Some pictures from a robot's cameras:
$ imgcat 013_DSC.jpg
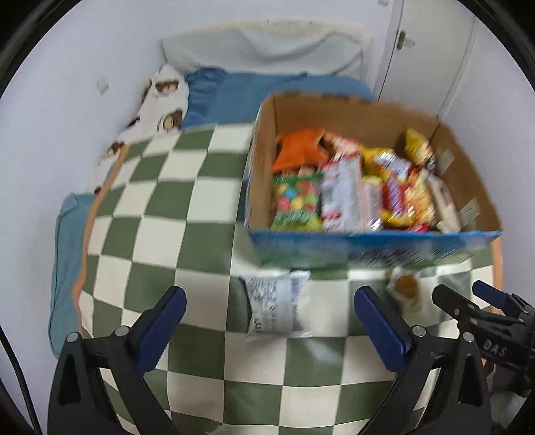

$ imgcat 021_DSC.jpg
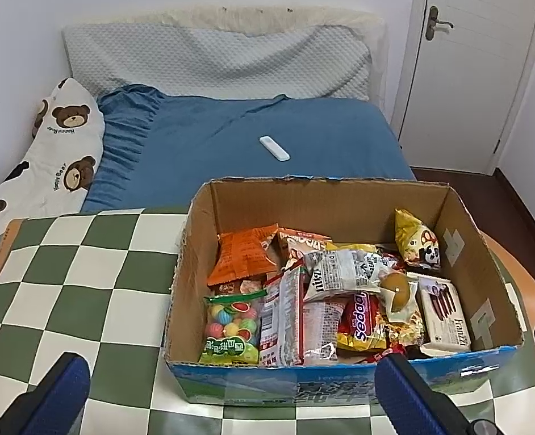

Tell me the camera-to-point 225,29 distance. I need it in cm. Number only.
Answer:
141.1
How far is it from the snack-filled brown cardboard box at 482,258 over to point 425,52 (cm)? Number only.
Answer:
161.1
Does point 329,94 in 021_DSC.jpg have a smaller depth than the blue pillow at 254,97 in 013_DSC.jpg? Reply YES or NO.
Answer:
NO
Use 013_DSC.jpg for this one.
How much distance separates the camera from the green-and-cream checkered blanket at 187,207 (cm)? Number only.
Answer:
29.2
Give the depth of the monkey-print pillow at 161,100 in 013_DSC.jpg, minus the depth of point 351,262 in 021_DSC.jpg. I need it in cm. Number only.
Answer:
53.5
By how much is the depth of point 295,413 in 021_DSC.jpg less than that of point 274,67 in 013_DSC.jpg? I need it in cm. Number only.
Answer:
82.6
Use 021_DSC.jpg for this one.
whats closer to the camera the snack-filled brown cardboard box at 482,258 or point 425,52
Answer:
snack-filled brown cardboard box at 482,258
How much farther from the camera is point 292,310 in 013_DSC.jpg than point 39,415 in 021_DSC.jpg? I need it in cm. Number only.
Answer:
17.7
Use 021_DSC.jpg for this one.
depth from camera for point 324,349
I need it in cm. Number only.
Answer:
32.6
